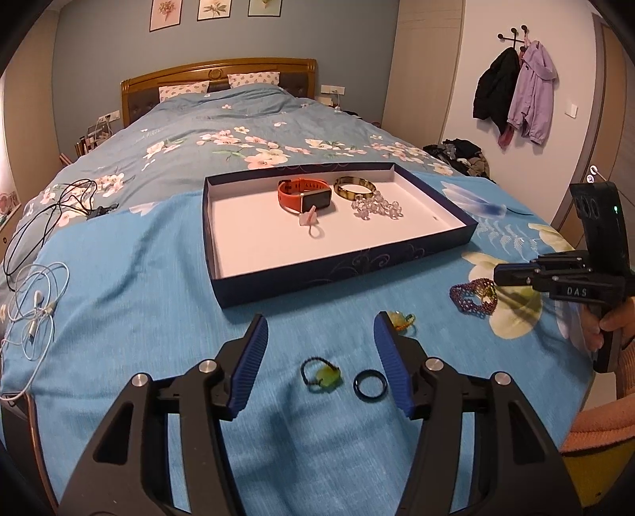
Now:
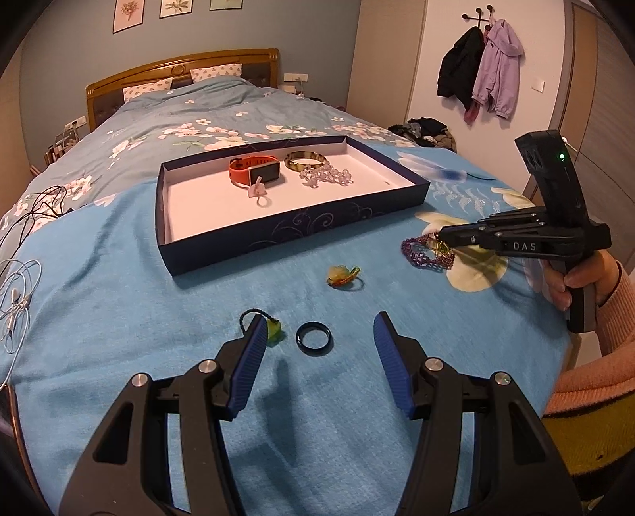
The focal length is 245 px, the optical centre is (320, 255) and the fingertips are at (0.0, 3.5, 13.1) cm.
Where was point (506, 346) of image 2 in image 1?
[534, 392]
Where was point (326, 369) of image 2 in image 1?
[380, 416]
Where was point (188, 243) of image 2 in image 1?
[244, 279]
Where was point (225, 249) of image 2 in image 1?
[282, 287]
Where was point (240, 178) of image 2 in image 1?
[290, 203]
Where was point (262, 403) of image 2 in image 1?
[319, 448]
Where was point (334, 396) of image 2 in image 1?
[385, 440]
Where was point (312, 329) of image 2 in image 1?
[368, 376]
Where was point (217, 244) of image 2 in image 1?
[273, 281]
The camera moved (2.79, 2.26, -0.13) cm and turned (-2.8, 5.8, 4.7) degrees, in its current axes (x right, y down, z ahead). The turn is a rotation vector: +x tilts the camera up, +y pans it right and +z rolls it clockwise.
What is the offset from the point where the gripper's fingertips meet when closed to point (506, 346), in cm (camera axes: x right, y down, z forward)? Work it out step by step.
Same point in image 1: (534, 392)
Lens distortion: too large to triangulate
Depth ~ 14.8 cm
Right of the camera ~ 15.3 cm
Down from the camera ~ 7.5 cm
From the fingertips = (right, down, depth) - fingertips = (15.3, 7.5, 14.8) - (0.0, 3.5, 13.1) = (15.3, 4.0, 1.7) cm
Between the fingers? no
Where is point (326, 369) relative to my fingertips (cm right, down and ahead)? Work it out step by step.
Same point in image 1: (380, 416)
Lens distortion: too large to triangulate
Depth ~ 13.3 cm
Right of the camera ~ 0.3 cm
Down from the camera ~ 6.7 cm
From the fingertips = (right, down, depth) - fingertips = (0.3, 6.7, 13.3) - (0.0, 3.5, 13.1) = (0.3, 3.2, 0.2) cm
Between the fingers? no
